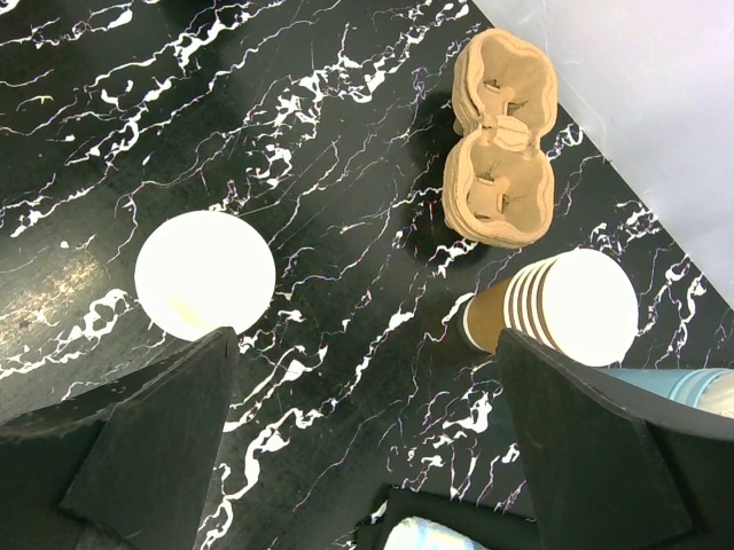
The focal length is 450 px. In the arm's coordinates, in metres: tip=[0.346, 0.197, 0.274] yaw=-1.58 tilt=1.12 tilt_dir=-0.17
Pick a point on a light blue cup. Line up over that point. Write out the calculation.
Light blue cup: at (684, 386)
Where the gripper would land: (274, 365)
Error right in the image ≈ 0.301 m
Error up in the image ≈ -0.020 m
Image right, in the arm's axes = (cos(yaw), sin(yaw)) = (cos(-1.58), sin(-1.58)) = (-0.009, -1.000)
Image up, in the arm's axes = (-sin(yaw), cos(yaw)) = (1.000, -0.009)
Move = error right × image right + error up × image up = 0.301 × (-0.009, -1.000) + (-0.020) × (1.000, -0.009) = (-0.023, -0.301) m
Target = tip + move = (0.346, 0.197) + (-0.023, -0.301) = (0.323, -0.104) m
Distance to move = √((-0.023)² + (-0.301)²) = 0.302 m
Lined up before the move (within 0.02 m)? 0.302 ≥ 0.02, so no
